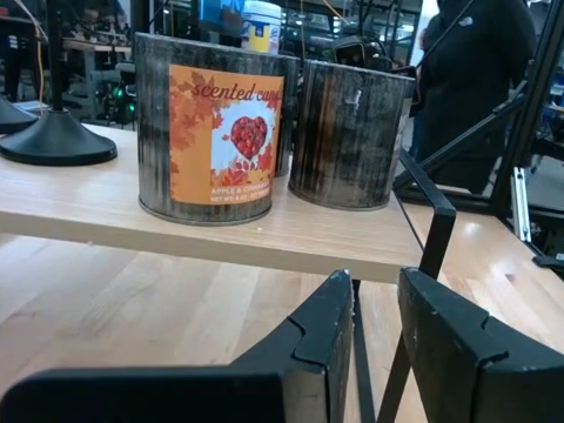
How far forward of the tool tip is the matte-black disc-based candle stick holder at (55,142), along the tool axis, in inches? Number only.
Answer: 6.1
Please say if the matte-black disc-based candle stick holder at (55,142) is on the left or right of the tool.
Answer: left
